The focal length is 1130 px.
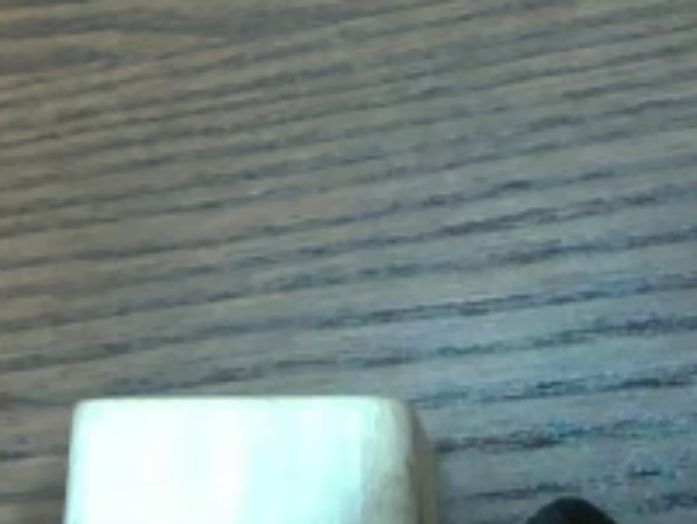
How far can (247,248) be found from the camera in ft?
0.434

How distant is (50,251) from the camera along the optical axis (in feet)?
0.446

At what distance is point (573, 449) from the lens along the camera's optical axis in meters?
0.121

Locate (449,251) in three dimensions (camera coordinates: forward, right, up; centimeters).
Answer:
(12.9, 1.1, 0.1)

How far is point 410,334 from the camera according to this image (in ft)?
0.415

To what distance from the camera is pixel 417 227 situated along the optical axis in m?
0.130

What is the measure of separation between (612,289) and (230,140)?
4.7 cm

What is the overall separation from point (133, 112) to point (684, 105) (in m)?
0.065

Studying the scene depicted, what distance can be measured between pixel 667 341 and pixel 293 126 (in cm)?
4.8

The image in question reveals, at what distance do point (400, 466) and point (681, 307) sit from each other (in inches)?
1.77

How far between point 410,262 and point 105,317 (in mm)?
36

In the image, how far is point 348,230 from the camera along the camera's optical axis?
131mm

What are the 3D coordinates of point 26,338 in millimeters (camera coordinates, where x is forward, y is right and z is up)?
(133, -39, -9)

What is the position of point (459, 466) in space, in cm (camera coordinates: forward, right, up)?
(12.2, 1.1, -2.1)

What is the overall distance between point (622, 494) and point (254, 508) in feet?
0.143

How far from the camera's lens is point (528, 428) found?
0.400ft

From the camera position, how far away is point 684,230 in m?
0.126

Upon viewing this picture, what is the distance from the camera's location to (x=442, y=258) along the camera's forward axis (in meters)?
0.129
